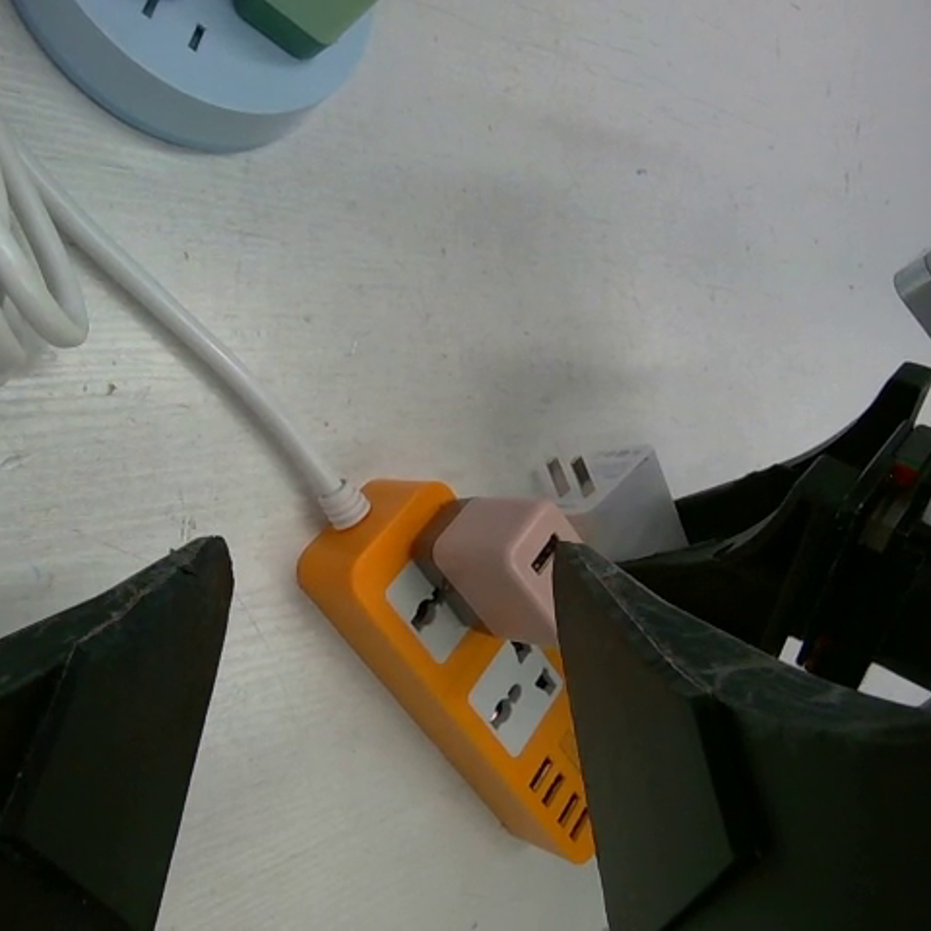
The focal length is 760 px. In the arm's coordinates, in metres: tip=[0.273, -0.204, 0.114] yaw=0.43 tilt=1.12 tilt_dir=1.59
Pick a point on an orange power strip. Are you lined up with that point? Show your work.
Orange power strip: pixel (483, 697)
Going straight down, the gripper lands at: (190, 549)
Offset right in the picture ≈ 0.089 m
Offset up in the picture ≈ -0.048 m
Picture right, in the arm's axes = (cos(yaw), sin(yaw)) = (cos(0.43), sin(0.43)) = (0.909, 0.417)
Picture up, in the arm's axes = (-sin(yaw), cos(yaw)) = (-0.417, 0.909)
Move = offset right * picture right + offset up * picture up = 0.089 * (0.909, 0.417) + (-0.048) * (-0.417, 0.909) = (0.101, -0.007) m
Target = tip + move = (0.273, -0.204) + (0.101, -0.007) = (0.374, -0.211) m
Length of the move = sqrt(0.101^2 + (-0.007)^2) = 0.101 m
Lined up (within 0.02 m)? 0.101 >= 0.02, so no
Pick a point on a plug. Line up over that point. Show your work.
Plug: pixel (489, 547)
Going straight down, the gripper lands at: (190, 549)
Offset right in the picture ≈ 0.054 m
Offset up in the picture ≈ 0.002 m
Picture right, in the arm's axes = (cos(yaw), sin(yaw)) = (cos(0.43), sin(0.43)) = (0.909, 0.417)
Picture up, in the arm's axes = (-sin(yaw), cos(yaw)) = (-0.417, 0.909)
Move = offset right * picture right + offset up * picture up = 0.054 * (0.909, 0.417) + 0.002 * (-0.417, 0.909) = (0.048, 0.024) m
Target = tip + move = (0.273, -0.204) + (0.048, 0.024) = (0.321, -0.180) m
Length of the move = sqrt(0.048^2 + 0.024^2) = 0.054 m
Lined up before the move (within 0.02 m)? 0.054 >= 0.02, so no
